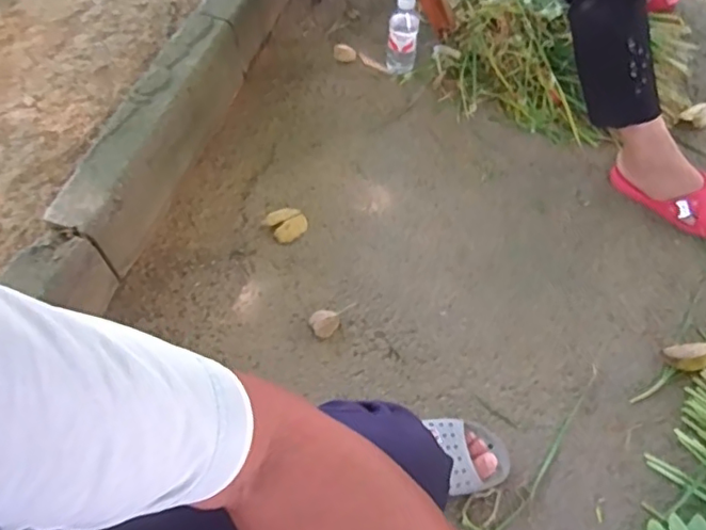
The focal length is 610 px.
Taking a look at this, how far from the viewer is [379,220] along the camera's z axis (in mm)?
1062

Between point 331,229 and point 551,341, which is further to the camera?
point 331,229

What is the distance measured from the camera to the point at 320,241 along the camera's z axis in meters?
1.04

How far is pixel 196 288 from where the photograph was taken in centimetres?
101.2

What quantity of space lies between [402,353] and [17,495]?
750mm

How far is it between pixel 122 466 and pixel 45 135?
2.985 ft

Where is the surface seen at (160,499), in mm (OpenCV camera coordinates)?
(-94, 114, 298)

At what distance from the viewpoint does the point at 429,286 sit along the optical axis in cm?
99.9

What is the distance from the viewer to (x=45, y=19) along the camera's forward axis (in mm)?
1136

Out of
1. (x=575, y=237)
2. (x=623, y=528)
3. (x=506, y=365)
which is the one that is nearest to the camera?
(x=623, y=528)

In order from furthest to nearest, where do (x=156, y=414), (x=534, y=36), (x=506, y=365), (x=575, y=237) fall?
(x=534, y=36) → (x=575, y=237) → (x=506, y=365) → (x=156, y=414)

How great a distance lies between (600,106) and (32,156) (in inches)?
36.89

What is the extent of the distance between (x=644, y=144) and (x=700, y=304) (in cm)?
27.5

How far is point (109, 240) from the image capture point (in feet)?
3.03

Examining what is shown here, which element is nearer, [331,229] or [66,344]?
[66,344]

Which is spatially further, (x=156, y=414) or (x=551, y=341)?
(x=551, y=341)

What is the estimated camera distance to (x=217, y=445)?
30.3cm

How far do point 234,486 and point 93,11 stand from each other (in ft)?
3.67

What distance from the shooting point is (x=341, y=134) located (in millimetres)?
1144

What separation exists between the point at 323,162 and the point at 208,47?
0.29m

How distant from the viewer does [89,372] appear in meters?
0.24

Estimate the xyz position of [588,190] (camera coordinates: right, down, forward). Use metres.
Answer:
(0.426, -0.136, 1.105)

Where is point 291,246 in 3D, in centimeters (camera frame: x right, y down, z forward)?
(-10.4, -3.1, 102.7)
